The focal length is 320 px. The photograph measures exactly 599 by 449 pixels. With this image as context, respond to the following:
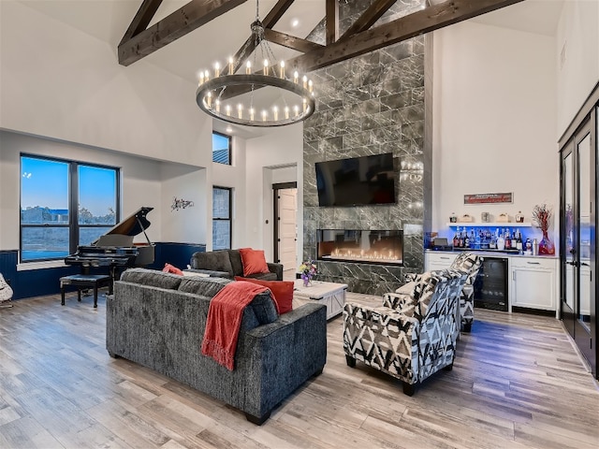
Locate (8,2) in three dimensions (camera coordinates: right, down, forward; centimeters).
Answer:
(-409, -312, 457)

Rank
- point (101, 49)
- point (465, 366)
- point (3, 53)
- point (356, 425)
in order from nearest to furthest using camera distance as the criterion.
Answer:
point (356, 425) → point (465, 366) → point (3, 53) → point (101, 49)

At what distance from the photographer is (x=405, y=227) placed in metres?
6.00

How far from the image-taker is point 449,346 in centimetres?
298

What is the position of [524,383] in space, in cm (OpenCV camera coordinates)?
(198, 140, 286)

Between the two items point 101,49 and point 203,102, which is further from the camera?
point 101,49

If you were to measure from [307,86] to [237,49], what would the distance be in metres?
3.84

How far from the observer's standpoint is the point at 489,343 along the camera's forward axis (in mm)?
3809

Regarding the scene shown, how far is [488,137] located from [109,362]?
654 cm

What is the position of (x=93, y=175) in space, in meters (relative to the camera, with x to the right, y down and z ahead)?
(-4.34, -1.03, 6.84)

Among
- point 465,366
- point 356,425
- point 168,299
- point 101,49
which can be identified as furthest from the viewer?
point 101,49

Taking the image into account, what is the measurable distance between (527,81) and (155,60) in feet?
22.2

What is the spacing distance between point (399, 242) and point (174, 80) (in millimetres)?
5723

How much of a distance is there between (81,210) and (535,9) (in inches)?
342

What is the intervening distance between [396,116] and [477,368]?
175 inches

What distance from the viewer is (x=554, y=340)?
3.90 meters

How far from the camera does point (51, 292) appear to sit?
6.13 meters

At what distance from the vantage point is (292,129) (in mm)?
8195

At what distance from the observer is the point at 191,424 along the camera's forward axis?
225cm

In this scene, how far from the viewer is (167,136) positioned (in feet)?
22.0

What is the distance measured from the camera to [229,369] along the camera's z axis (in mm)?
2301

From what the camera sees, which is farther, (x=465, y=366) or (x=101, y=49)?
(x=101, y=49)

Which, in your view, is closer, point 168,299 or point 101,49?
point 168,299
